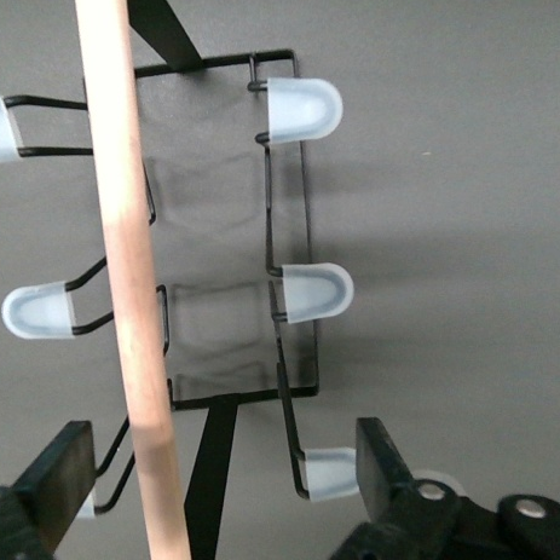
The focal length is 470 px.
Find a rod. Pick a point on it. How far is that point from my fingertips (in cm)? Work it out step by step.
Where the fingertips would meet: pixel (227, 452), depth ≈ 16.4 cm
Rod: pixel (126, 221), depth ≈ 13.5 cm
Ahead = object depth - fingertip depth = 13.5 - 16.4 = -2.9 cm
Right of the fingertips ≈ -2.7 cm
Down from the fingertips ≈ -7.8 cm
Straight-line distance = sqrt(ahead^2 + right^2 + down^2) = sqrt((-2.9)^2 + (-2.7)^2 + (-7.8)^2) = 8.7 cm
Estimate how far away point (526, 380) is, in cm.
33.4
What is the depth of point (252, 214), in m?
0.313
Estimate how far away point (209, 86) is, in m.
0.296
